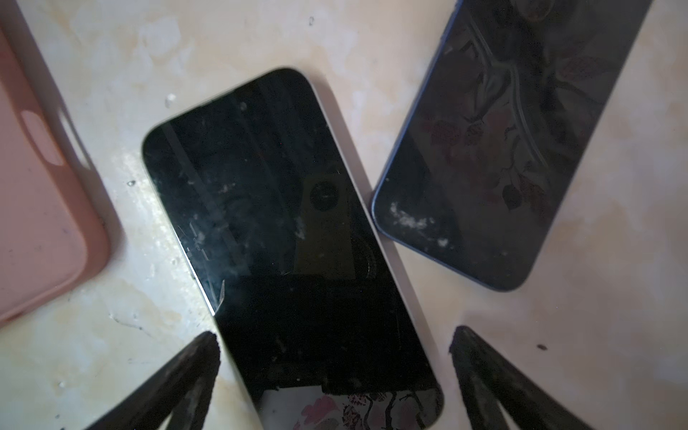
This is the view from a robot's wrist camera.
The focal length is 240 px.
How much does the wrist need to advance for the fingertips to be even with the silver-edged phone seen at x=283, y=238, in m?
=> 0.020 m.
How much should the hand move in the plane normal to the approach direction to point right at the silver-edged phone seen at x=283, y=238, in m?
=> Left 0.019 m, up 0.032 m.
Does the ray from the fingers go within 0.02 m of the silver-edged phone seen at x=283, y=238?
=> Nope.
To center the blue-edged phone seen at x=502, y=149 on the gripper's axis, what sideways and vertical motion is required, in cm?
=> Right 7.3 cm, up 6.1 cm.
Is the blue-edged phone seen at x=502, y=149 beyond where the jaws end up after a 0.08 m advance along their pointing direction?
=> Nope.
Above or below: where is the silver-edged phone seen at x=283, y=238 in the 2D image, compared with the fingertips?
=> Above.
